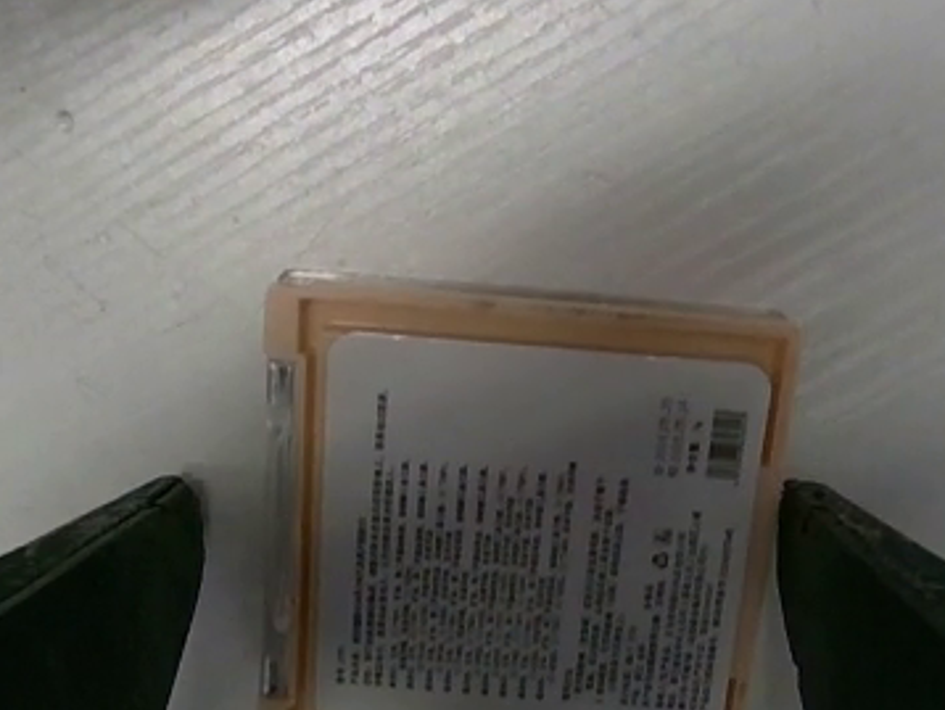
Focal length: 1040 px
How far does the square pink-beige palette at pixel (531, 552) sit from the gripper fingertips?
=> Estimated at 1.0 cm.
